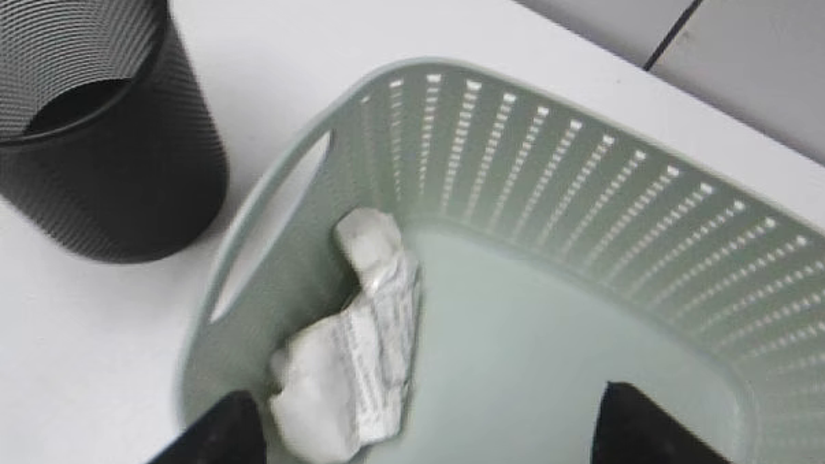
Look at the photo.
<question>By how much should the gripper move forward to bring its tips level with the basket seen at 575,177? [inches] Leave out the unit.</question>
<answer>4.5</answer>
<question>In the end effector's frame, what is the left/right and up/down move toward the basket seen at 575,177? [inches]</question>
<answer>right: 1.9 / up: 0.8</answer>
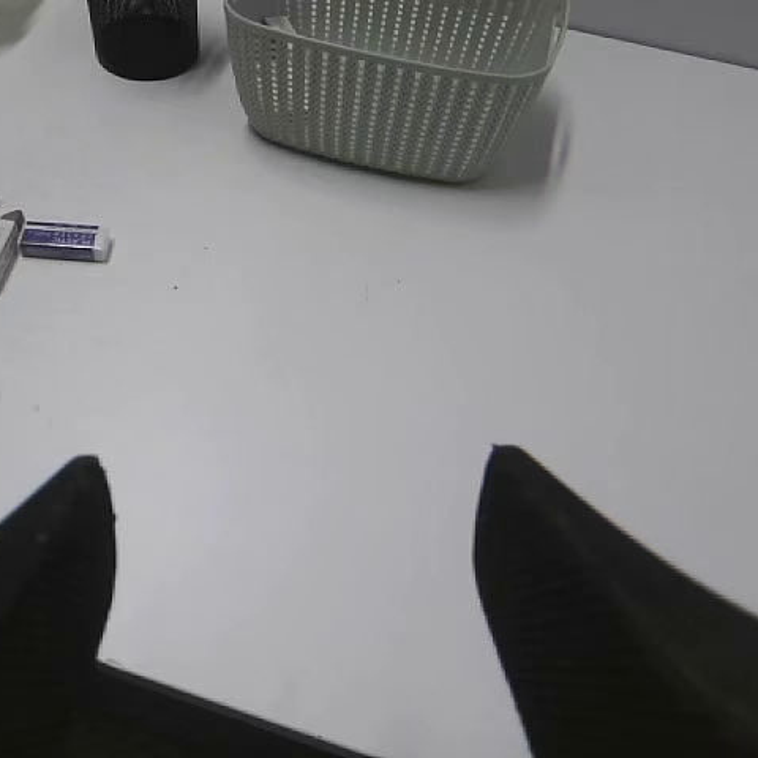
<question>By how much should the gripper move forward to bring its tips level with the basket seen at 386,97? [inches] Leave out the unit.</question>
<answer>15.0</answer>
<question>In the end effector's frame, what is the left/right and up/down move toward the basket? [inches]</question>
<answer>right: 2.3 / up: 0.7</answer>
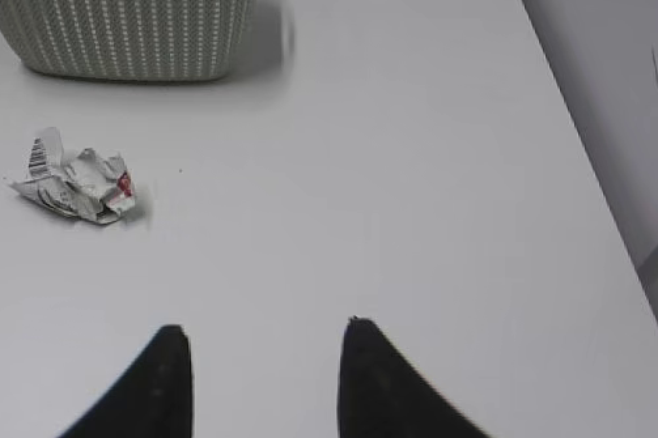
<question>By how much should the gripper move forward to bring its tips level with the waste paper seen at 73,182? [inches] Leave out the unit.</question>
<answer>11.6</answer>
